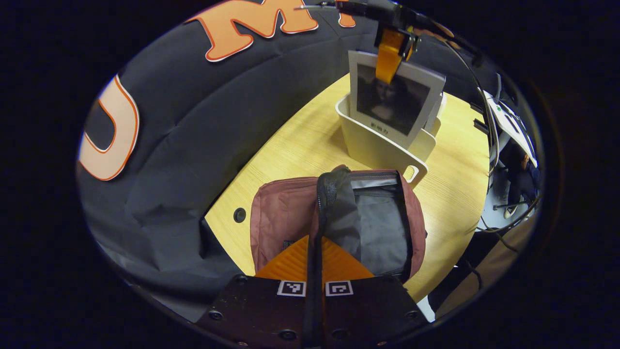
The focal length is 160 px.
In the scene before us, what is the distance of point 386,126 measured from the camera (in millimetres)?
278

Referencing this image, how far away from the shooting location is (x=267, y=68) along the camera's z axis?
312 mm

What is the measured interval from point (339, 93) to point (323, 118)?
20.3 cm

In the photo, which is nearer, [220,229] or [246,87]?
[246,87]

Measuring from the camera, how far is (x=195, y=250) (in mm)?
368

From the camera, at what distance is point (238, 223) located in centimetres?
45.1

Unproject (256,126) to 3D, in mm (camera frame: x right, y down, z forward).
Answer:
(-170, -188, 458)

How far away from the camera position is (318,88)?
57.5 centimetres

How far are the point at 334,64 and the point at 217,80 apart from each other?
0.53 m

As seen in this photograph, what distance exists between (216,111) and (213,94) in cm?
5.3

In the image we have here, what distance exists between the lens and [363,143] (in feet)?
1.09

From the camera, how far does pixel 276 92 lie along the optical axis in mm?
413

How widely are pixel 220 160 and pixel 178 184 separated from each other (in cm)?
16.3

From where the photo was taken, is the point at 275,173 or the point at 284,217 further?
the point at 275,173

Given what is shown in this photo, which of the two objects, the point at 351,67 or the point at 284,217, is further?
the point at 284,217

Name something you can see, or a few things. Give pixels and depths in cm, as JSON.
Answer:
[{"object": "desk", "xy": [300, 140], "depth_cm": 53.0}, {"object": "maroon schoolbag", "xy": [281, 218], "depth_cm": 33.6}]

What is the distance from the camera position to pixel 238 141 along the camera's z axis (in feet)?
1.43

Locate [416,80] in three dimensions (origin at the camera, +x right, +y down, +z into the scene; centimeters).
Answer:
(15.7, -16.1, 14.0)
